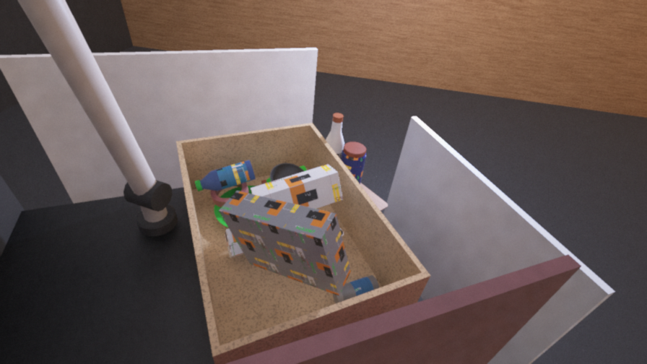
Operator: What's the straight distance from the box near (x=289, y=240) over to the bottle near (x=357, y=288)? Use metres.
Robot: 0.257 metres.
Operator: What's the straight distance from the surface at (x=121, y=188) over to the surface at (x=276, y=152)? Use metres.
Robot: 0.698 metres.
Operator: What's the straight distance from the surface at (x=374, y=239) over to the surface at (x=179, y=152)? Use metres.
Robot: 0.544 metres.
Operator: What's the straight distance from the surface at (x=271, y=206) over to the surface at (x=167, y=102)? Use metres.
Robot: 0.783 metres.
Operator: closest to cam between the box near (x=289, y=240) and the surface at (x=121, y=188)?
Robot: The box near (x=289, y=240).
